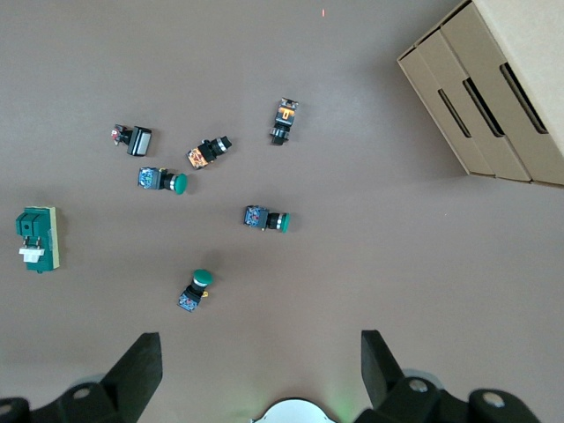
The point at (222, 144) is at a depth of 587 mm.
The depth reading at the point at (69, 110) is 608 mm.
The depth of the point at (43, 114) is 610 mm.
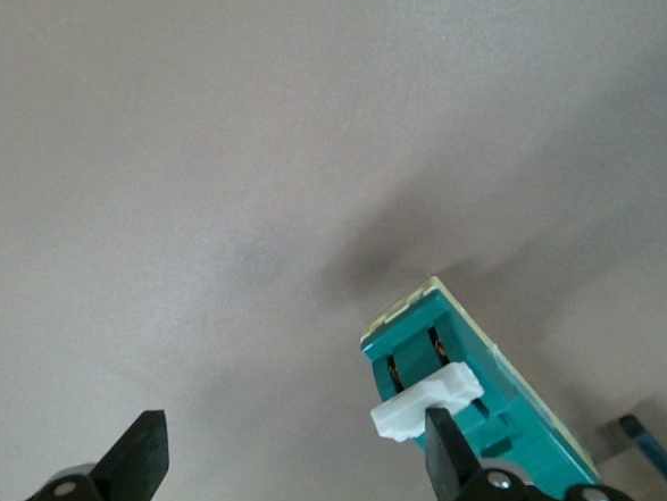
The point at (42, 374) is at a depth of 267 mm.
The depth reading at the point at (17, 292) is 255 mm.
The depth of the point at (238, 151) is 208 mm.
